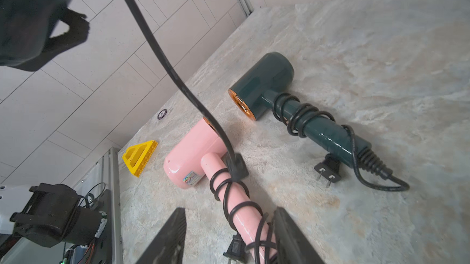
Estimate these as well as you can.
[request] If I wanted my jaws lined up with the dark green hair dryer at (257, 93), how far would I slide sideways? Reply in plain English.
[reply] Lining my fingers up with the dark green hair dryer at (257, 93) takes a sideways move of 48 millimetres right.
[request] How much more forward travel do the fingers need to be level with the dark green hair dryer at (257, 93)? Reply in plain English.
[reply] The forward offset of the dark green hair dryer at (257, 93) from the gripper's fingertips along the approach axis is 239 millimetres.
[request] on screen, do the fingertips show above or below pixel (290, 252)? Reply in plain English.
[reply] In the picture, the fingertips are above pixel (290, 252).
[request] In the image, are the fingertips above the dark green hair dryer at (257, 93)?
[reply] No.
